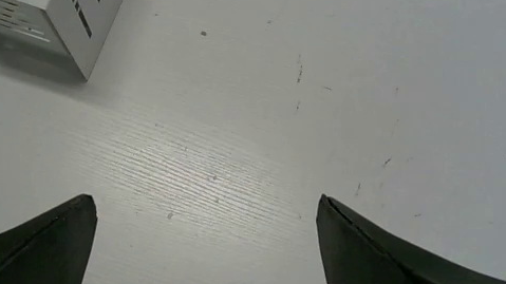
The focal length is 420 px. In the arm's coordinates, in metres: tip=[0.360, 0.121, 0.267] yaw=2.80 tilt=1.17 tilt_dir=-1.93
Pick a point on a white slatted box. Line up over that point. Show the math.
White slatted box: pixel (57, 20)
Where the gripper would land: (202, 251)
Gap right in the image ≈ -0.119 m
Gap up in the image ≈ 0.170 m
Image right, in the arm's axes = (cos(yaw), sin(yaw)) = (cos(2.80), sin(2.80)) = (-0.942, 0.335)
Image up, in the arm's axes = (-sin(yaw), cos(yaw)) = (-0.335, -0.942)
Move = gap right × image right + gap up × image up = -0.119 × (-0.942, 0.335) + 0.170 × (-0.335, -0.942) = (0.055, -0.200) m
New position = tip + move = (0.360, 0.121) + (0.055, -0.200) = (0.415, -0.079) m
Length of the move = √(0.055² + (-0.200)²) = 0.207 m
Lined up to begin with (within 0.02 m)? 0.207 ≥ 0.02, so no
